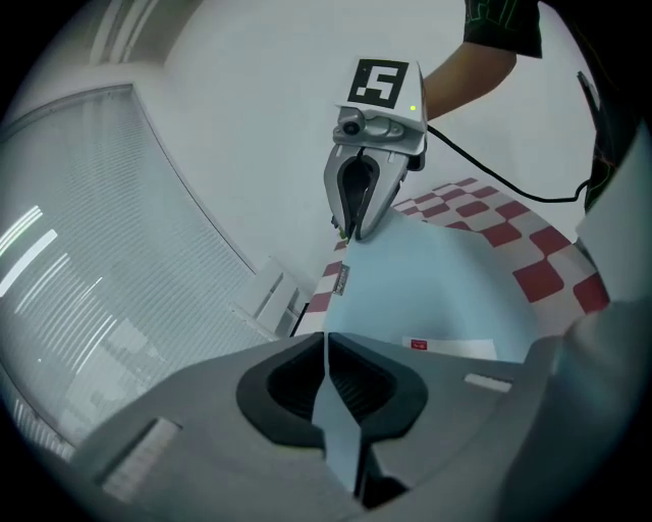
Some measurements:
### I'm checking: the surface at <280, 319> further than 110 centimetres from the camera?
No.

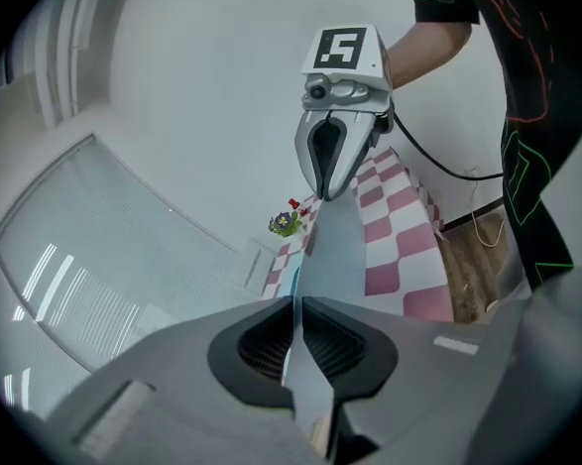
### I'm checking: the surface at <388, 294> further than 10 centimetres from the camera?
Yes.

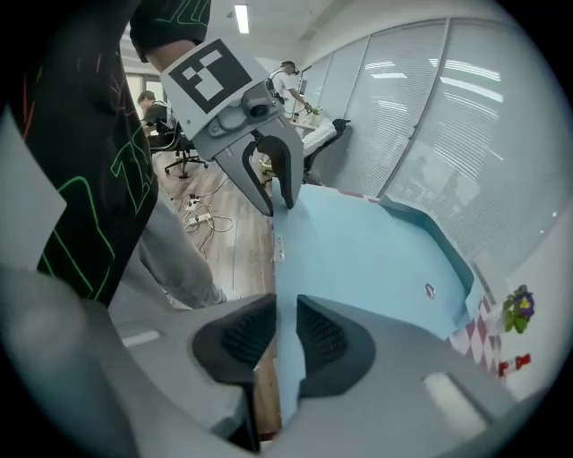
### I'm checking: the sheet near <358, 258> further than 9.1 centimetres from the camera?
Yes.

